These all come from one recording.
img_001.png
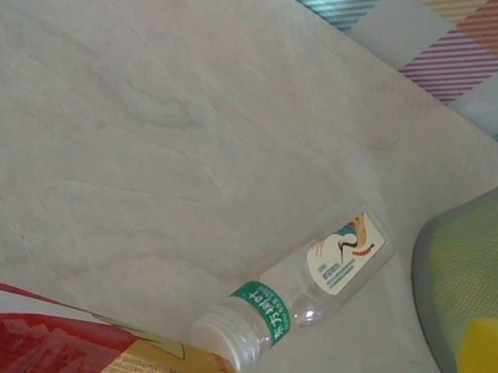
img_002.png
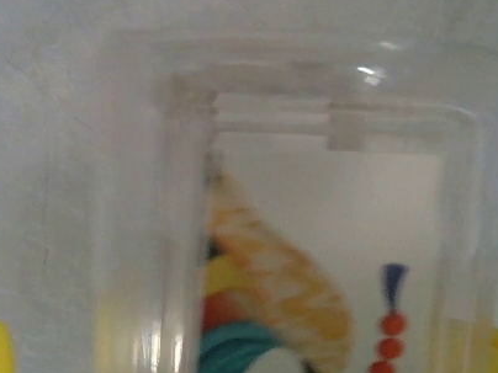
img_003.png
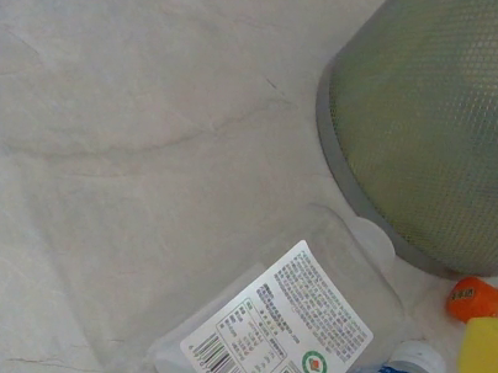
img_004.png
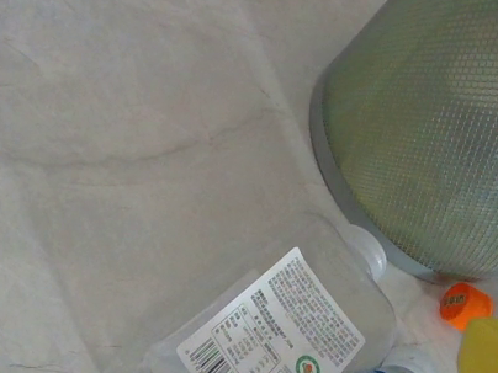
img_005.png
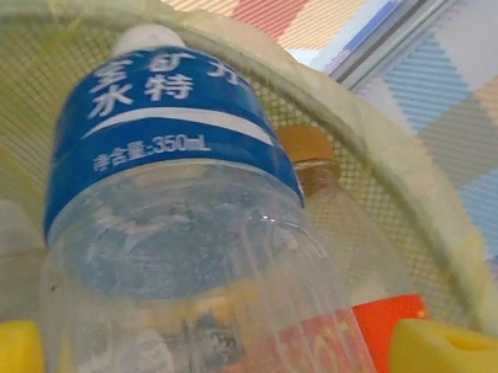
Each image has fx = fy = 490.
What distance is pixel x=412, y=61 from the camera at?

~631 millimeters

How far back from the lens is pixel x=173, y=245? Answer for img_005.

~94 millimeters

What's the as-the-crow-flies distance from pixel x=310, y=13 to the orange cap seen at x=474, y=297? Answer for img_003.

~249 millimeters

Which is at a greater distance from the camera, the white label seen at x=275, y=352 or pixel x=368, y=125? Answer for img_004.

pixel x=368, y=125

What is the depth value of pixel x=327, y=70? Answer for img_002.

~111 millimeters

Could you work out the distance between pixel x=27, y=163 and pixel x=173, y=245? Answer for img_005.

~149 millimeters

